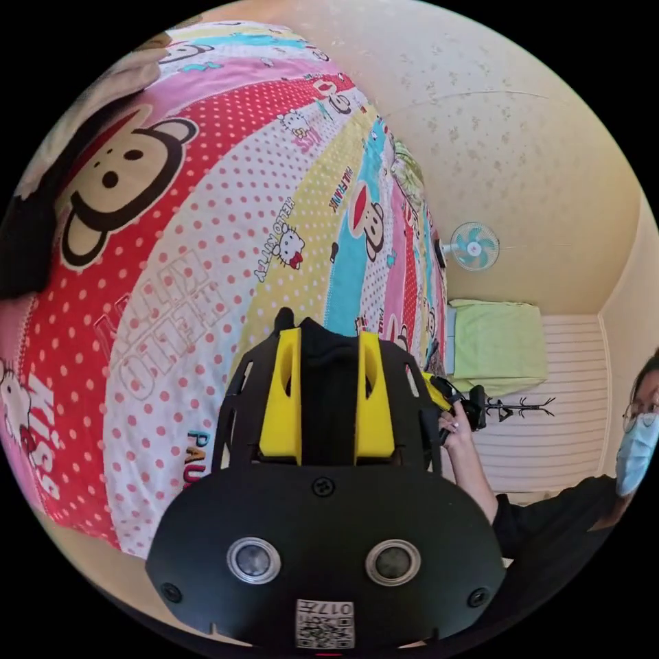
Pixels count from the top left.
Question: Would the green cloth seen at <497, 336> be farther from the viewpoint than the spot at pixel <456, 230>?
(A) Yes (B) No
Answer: A

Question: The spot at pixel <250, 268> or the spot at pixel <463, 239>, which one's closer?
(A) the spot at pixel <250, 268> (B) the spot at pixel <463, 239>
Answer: A

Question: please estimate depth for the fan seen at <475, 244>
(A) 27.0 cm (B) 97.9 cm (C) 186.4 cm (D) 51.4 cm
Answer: B

